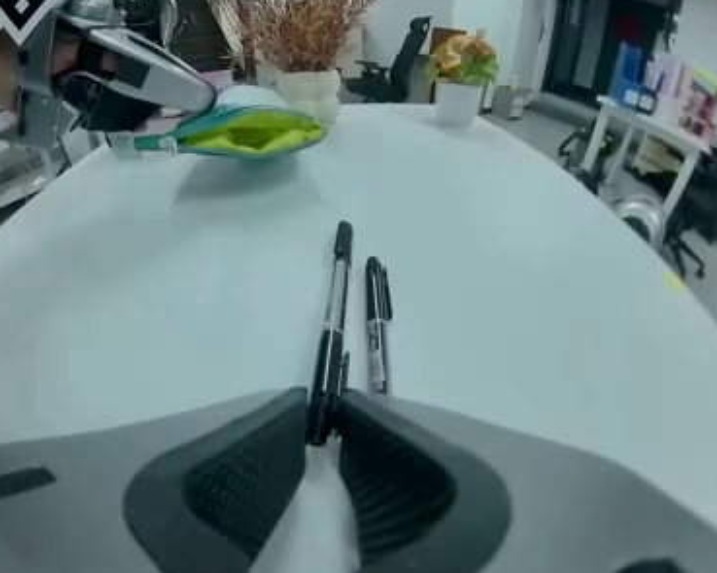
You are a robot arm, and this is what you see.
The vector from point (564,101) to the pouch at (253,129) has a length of 17.5 ft.
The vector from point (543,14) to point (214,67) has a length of 17.8 ft.
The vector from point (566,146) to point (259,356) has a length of 11.0 ft.
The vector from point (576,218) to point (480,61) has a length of 0.9 ft.
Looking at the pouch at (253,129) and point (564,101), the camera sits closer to the pouch at (253,129).
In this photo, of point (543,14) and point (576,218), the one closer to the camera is point (576,218).
